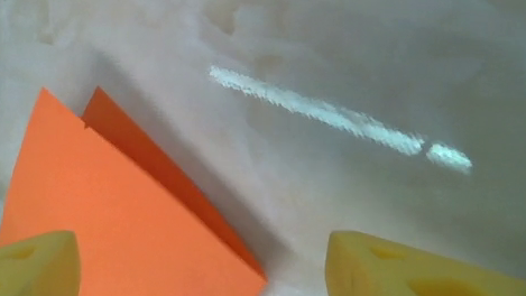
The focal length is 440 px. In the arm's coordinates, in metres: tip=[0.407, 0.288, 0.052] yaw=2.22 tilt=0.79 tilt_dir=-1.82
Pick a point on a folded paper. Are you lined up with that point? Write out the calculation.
Folded paper: pixel (122, 249)
Spot straight below the gripper: (278, 223)
Error right in the image ≈ -0.054 m
Error up in the image ≈ -0.012 m
Image right, in the arm's axes = (cos(yaw), sin(yaw)) = (cos(2.22), sin(2.22)) = (-0.605, 0.797)
Image up, in the arm's axes = (-sin(yaw), cos(yaw)) = (-0.797, -0.605)
Move = error right × image right + error up × image up = -0.054 × (-0.605, 0.797) + (-0.012) × (-0.797, -0.605) = (0.042, -0.036) m
New position = tip + move = (0.407, 0.288) + (0.042, -0.036) = (0.449, 0.252) m
Length of the move = √(0.042² + (-0.036)²) = 0.055 m
Lined up (within 0.02 m)? 0.055 ≥ 0.02, so no
